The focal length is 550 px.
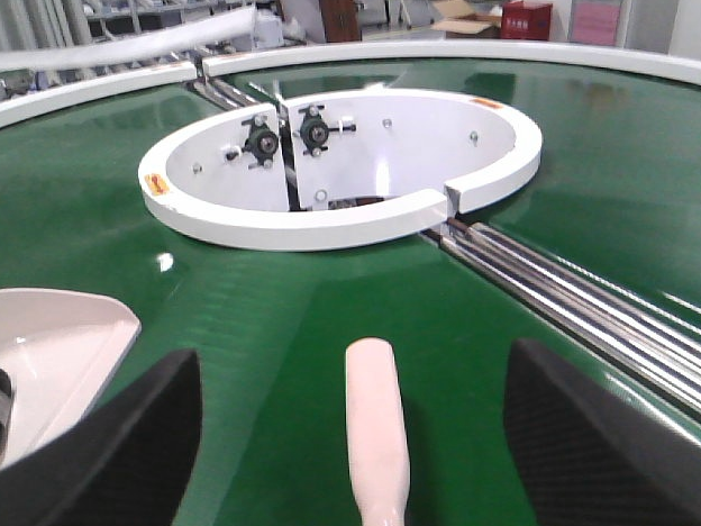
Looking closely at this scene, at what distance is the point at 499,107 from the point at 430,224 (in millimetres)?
426

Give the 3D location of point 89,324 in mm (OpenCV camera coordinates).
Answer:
(-261, 61, 562)

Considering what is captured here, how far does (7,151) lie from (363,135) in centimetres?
70.2

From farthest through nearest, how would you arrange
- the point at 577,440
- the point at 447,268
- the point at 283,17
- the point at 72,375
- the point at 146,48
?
the point at 283,17 > the point at 146,48 > the point at 447,268 > the point at 72,375 > the point at 577,440

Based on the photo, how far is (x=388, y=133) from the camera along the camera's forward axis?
3.800ft

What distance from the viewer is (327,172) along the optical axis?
120.0 cm

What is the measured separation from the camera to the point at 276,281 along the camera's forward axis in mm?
625

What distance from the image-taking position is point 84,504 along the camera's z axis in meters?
0.068

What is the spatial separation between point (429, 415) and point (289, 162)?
81.0 centimetres

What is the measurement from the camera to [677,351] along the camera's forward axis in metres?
0.493

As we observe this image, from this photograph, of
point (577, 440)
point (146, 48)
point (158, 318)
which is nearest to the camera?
point (577, 440)

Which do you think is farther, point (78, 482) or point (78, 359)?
point (78, 359)

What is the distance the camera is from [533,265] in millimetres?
625

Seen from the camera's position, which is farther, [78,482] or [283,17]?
[283,17]

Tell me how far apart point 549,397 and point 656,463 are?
0.86 inches

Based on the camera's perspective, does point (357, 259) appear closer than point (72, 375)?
No

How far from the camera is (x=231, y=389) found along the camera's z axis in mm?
486

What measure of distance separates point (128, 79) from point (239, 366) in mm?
1166

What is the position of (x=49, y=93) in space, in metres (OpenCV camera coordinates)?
(-0.704, -0.397, 1.301)

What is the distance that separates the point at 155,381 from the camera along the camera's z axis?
10.0 centimetres

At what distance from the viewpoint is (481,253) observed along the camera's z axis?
2.143 feet

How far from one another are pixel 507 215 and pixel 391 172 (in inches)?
18.52

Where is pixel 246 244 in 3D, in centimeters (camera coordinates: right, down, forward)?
(-12.8, -2.3, 68.2)
